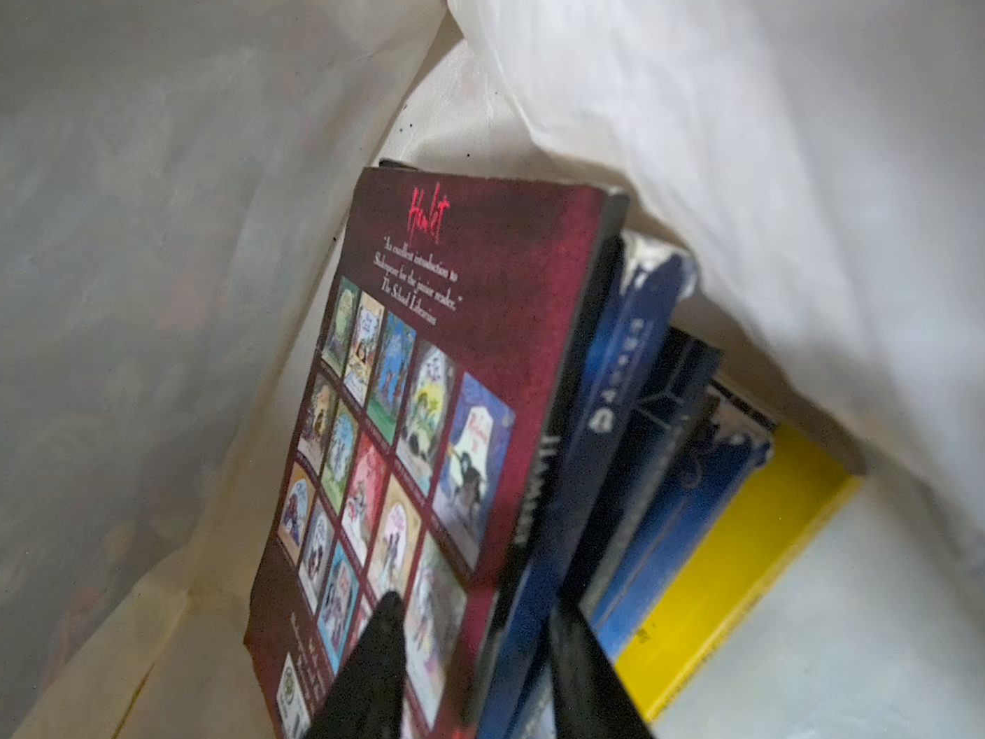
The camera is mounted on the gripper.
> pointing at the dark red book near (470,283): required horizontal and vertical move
0.002 m right and 0.052 m up
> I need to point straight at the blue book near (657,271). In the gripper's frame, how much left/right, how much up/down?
0.031 m right and 0.064 m up
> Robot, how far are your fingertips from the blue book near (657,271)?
About 0.072 m
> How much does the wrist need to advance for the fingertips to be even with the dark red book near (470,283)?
About 0.039 m
